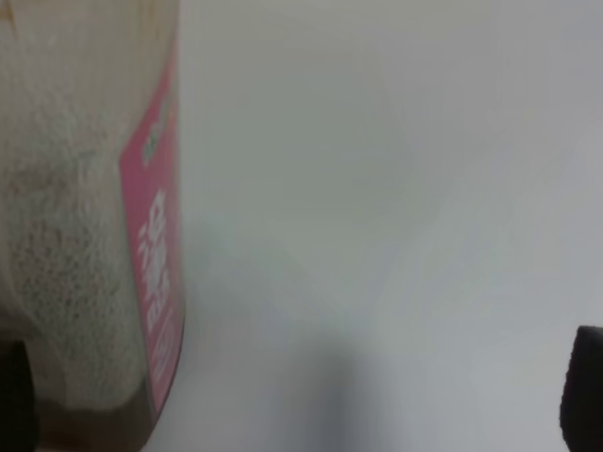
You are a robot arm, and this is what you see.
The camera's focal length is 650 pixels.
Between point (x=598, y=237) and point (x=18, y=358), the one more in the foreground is point (x=18, y=358).
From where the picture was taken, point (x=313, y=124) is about 25.0 cm away.
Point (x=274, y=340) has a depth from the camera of 19.4 cm.
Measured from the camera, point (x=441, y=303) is 21.0 cm away.
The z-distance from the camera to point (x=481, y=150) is 25.4 cm.
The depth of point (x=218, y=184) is 22.6 cm.
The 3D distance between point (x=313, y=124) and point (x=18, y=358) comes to 16.1 cm.
